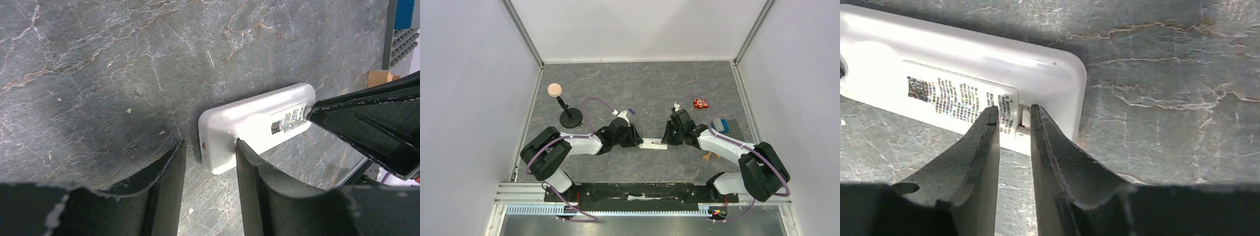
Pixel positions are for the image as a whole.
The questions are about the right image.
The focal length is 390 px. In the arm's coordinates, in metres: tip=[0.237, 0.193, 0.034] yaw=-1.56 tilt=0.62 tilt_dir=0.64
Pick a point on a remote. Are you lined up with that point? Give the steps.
Remote: at (954, 64)
Spot straight below the gripper: (1022, 106)
Offset right in the picture ~ -0.031 m
Offset up in the picture ~ 0.013 m
Picture right, in the arm's axes = (cos(yaw), sin(yaw)) = (cos(-1.56), sin(-1.56)) = (0.011, -1.000)
Picture up, in the arm's axes = (-sin(yaw), cos(yaw)) = (1.000, 0.011)
Move = offset right * picture right + offset up * picture up = -0.031 * (0.011, -1.000) + 0.013 * (1.000, 0.011) = (0.013, 0.031) m
Goal = tip + move = (0.237, 0.193) + (0.013, 0.031) = (0.250, 0.224) m
Length of the move = sqrt(0.013**2 + 0.031**2) = 0.034 m
Lined up (within 0.02 m)? 0.034 >= 0.02, so no
